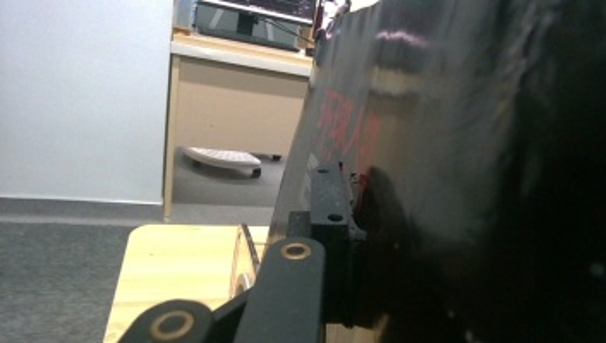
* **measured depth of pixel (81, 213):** 1.44 m
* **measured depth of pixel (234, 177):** 2.02 m
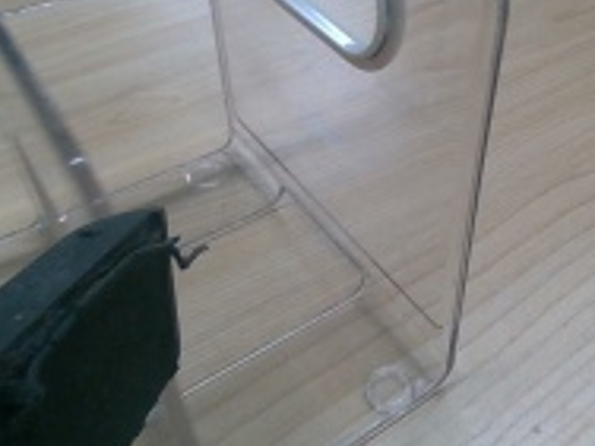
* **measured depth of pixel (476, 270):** 0.25 m
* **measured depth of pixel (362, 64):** 0.17 m
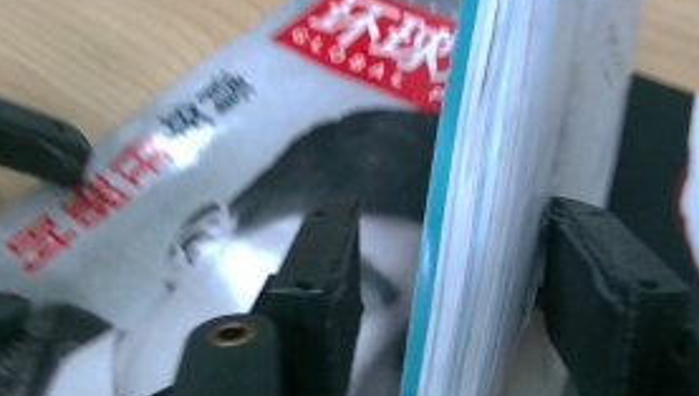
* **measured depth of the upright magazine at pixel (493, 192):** 0.08 m
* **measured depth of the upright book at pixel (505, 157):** 0.08 m
